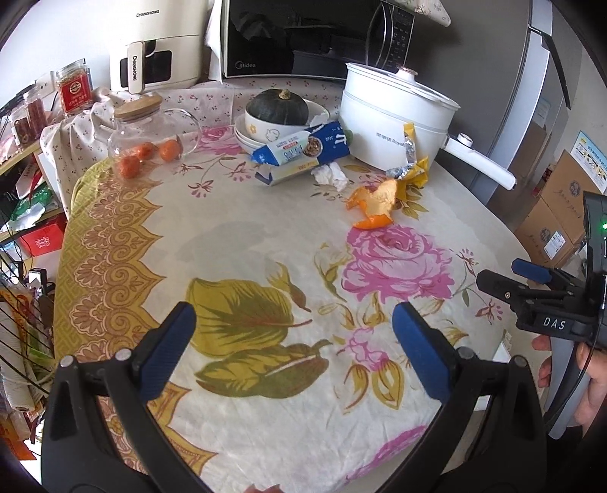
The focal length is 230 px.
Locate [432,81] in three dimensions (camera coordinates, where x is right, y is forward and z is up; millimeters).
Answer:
(438, 510, 494)

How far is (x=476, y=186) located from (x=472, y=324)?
0.488m

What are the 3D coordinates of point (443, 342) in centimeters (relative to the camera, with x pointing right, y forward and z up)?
(5.9, 7.0, -4.1)

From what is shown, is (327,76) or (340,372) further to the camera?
(327,76)

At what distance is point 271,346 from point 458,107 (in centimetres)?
46.0

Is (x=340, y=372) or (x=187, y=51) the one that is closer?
(x=340, y=372)

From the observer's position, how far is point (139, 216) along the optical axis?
0.269 meters

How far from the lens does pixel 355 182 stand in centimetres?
36.9

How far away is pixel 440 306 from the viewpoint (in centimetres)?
22.5

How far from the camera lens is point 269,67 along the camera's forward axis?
0.377 meters

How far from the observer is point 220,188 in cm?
32.1

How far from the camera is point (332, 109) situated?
1.742 feet

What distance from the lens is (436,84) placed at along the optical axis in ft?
1.648

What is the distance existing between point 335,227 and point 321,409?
0.689ft

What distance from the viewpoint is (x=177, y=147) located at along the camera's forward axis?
1.141ft

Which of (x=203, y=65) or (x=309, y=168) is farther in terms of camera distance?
(x=203, y=65)

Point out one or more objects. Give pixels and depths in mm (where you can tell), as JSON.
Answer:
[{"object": "air fryer", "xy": [159, 46]}, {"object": "crumpled white tissue", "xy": [329, 175], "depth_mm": 326}, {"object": "blue-and-white packet", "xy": [304, 150], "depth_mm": 301}, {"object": "microwave", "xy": [304, 38], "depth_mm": 346}, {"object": "glass jar", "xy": [148, 133]}, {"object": "yellow wrapper", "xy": [415, 172], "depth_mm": 321}]

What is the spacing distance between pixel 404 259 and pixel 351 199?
107mm
